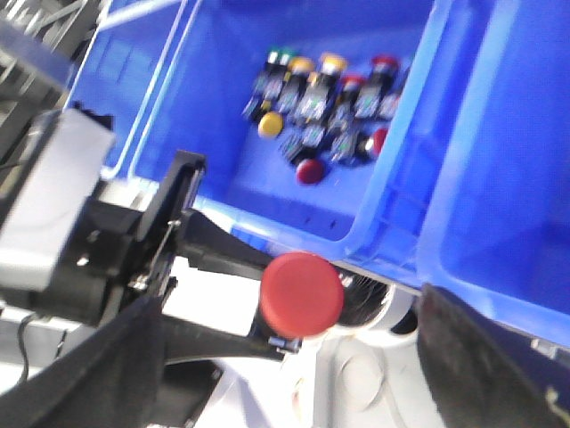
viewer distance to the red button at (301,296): 19 cm
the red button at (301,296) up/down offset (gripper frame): down: 3 cm
